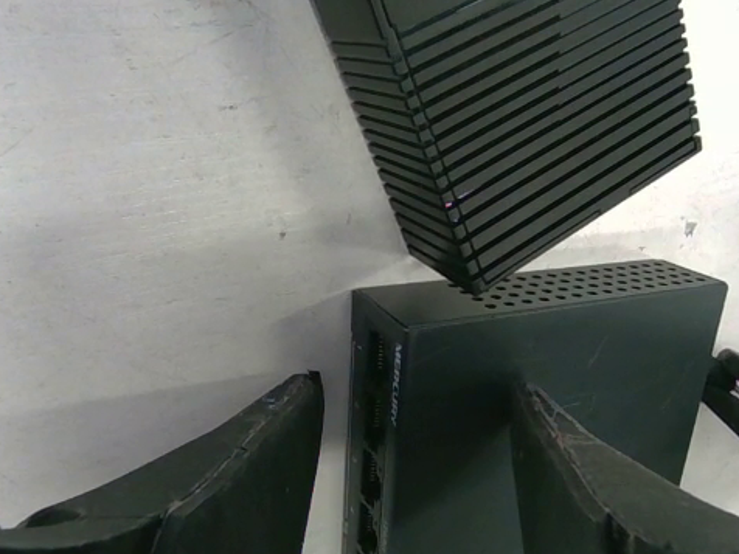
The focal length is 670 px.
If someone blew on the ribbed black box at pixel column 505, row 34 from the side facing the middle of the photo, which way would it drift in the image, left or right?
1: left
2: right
2
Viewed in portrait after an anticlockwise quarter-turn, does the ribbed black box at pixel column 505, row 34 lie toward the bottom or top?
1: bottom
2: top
2
